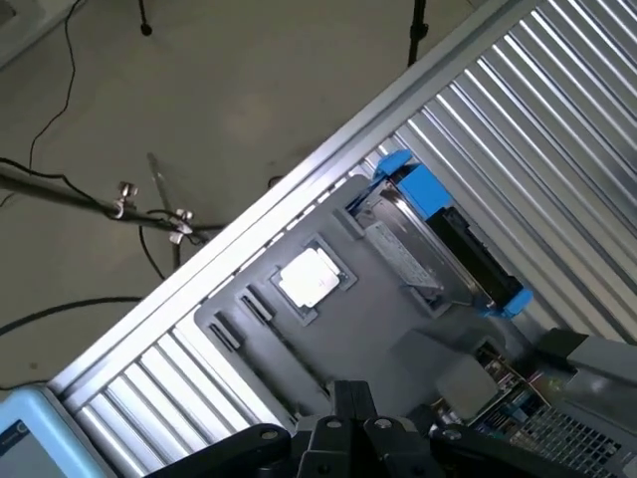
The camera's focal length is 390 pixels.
need distance the CPU chip located at (308, 278) to the blue caddy located at (443, 234)
No need to be exact. Answer in a sentence.
Answer:
The distance from the CPU chip located at (308, 278) to the blue caddy located at (443, 234) is 16cm.
Can I get the width of the CPU chip located at (308, 278)? No need to be exact. Answer in a sentence.
Answer:
To fit around the CPU chip located at (308, 278), the fingers should spread 5cm.
Which object has the greater depth, the blue caddy located at (443, 234) or the CPU chip located at (308, 278)? Answer in a sentence.
Answer:
Of the blue caddy located at (443, 234) and the CPU chip located at (308, 278), the one with the larger depth is the CPU chip.
